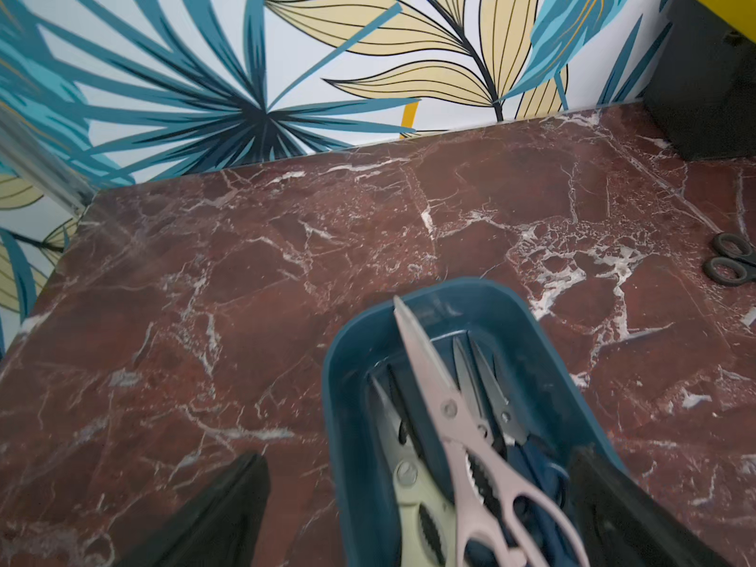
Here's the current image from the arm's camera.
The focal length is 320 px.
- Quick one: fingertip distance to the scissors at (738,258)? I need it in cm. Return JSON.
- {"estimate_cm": 40.8}
